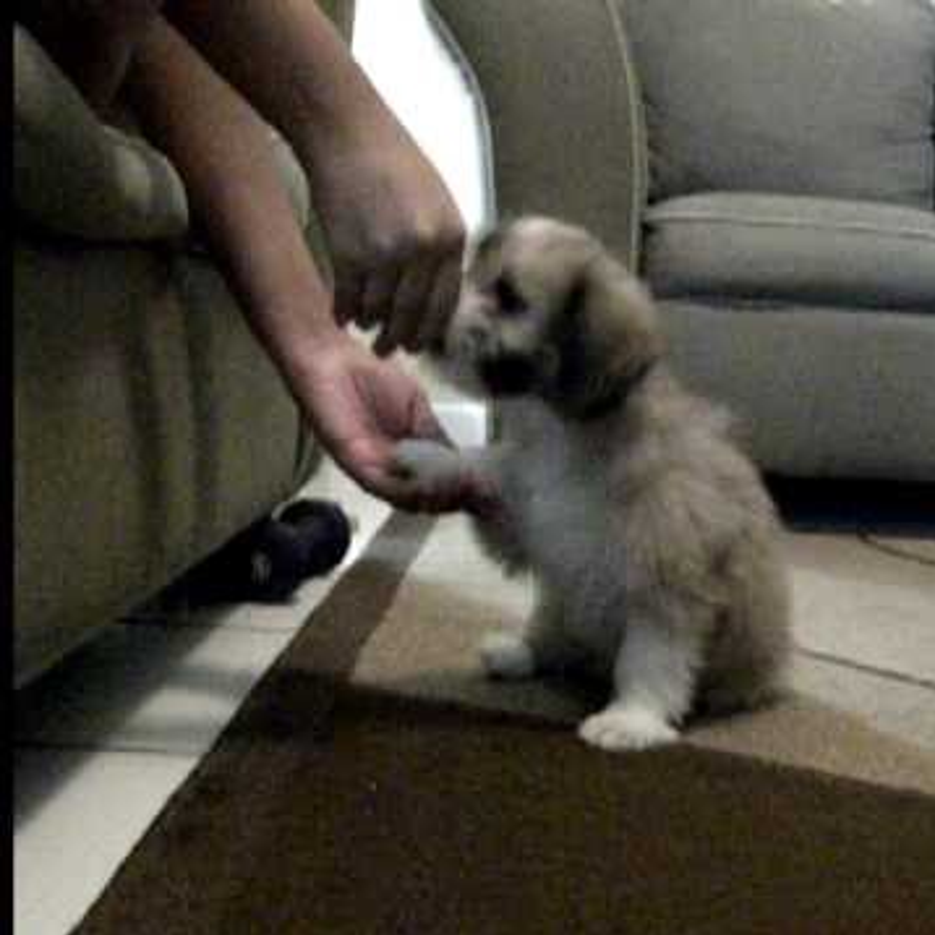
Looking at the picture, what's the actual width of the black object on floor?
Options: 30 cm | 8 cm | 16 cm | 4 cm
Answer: 8 cm
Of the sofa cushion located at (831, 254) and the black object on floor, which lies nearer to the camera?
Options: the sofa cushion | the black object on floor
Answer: the black object on floor
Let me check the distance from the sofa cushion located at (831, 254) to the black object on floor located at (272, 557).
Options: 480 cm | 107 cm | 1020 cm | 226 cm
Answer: 107 cm
